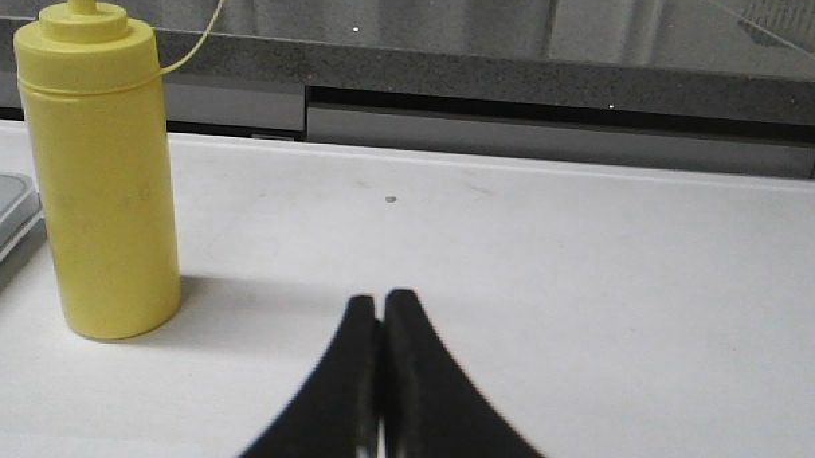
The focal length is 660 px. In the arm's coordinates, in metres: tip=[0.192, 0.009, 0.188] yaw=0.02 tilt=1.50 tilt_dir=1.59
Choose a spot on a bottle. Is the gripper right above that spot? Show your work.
Bottle: at (91, 90)
Going straight down, the gripper lands: below the picture
Error right in the picture ~ -0.132 m
Error up in the picture ~ 0.188 m
Picture right, in the arm's axes = (cos(yaw), sin(yaw)) = (cos(0.02), sin(0.02)) = (1.000, 0.020)
Picture up, in the arm's axes = (-sin(yaw), cos(yaw)) = (-0.020, 1.000)
Move = error right * picture right + error up * picture up = -0.132 * (1.000, 0.020) + 0.188 * (-0.020, 1.000) = (-0.136, 0.185) m
Goal = tip + move = (0.192, 0.009) + (-0.136, 0.185) = (0.056, 0.194) m
Distance to move = sqrt((-0.136)**2 + 0.185**2) = 0.230 m
Lined up (within 0.02 m)? 0.230 >= 0.02, so no
